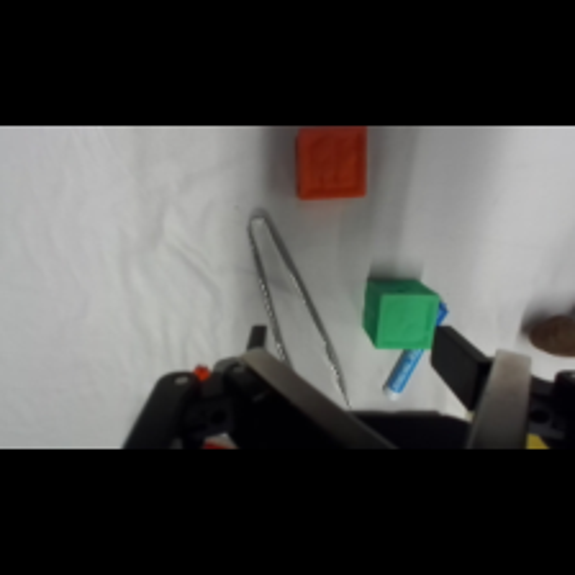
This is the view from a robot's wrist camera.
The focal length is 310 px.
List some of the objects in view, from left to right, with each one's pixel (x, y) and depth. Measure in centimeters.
1. small red object: [332, 163], 25.5 cm
2. green cube: [399, 314], 29.3 cm
3. blue marker: [409, 363], 35.1 cm
4. brown oval object: [555, 334], 31.1 cm

